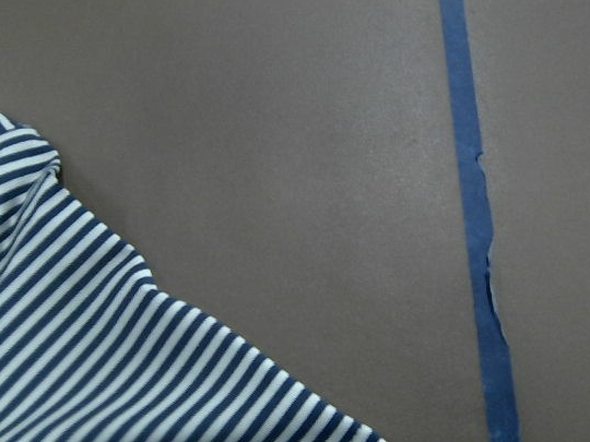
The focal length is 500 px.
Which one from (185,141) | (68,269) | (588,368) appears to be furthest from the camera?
(185,141)

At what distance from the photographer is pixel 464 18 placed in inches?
8.32

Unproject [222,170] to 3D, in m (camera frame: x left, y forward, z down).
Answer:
(0.028, 0.199, -0.020)

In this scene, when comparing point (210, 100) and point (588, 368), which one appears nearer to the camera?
point (588, 368)

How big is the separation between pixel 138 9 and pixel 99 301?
0.13m

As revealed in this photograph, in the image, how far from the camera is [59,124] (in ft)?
0.70

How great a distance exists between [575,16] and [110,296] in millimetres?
216

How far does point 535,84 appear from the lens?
0.649ft

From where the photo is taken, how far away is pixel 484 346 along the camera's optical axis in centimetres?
16.8

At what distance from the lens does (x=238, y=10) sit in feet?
0.73

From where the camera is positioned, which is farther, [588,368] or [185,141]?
[185,141]

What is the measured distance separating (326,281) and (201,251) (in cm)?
4.7

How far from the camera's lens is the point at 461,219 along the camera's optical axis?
0.600 feet

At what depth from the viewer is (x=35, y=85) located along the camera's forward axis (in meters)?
0.22

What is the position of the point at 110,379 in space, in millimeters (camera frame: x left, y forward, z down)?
(62, 173, 53)

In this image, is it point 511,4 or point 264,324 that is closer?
point 264,324

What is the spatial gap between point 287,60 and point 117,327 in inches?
4.92

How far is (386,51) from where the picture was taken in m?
0.21

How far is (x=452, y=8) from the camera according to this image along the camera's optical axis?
21.4cm

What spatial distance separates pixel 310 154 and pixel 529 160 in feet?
0.27

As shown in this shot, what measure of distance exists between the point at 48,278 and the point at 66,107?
0.251ft

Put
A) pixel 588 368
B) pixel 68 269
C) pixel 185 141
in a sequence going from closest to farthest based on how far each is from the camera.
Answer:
pixel 588 368, pixel 68 269, pixel 185 141

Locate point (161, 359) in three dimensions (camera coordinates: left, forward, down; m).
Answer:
(0.045, 0.174, 0.047)
